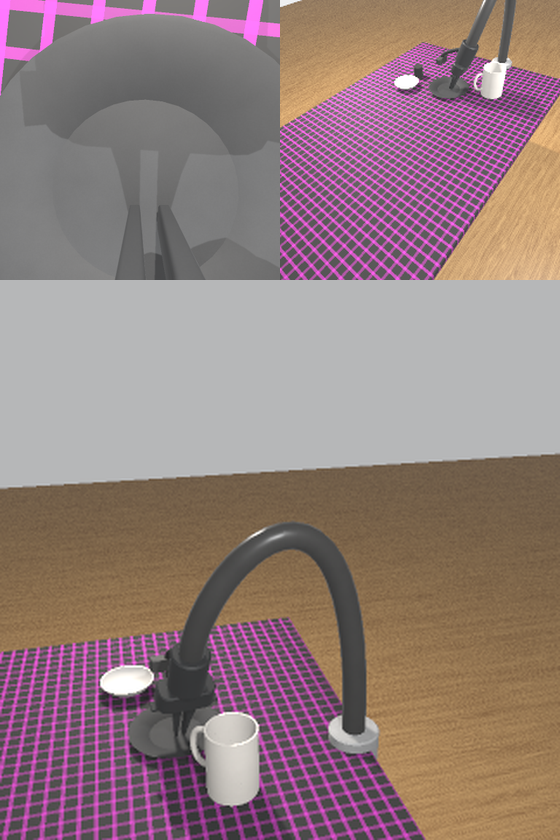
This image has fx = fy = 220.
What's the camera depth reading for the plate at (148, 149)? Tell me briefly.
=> Estimated at 11.1 centimeters.
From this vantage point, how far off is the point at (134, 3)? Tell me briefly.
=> Roughly 11.2 centimeters.
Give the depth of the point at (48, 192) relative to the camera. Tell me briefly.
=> About 11.2 centimeters.
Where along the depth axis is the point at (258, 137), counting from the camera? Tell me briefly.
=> Somewhere near 10.4 centimeters.
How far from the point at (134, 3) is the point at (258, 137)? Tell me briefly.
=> Around 8.9 centimeters, point to point.
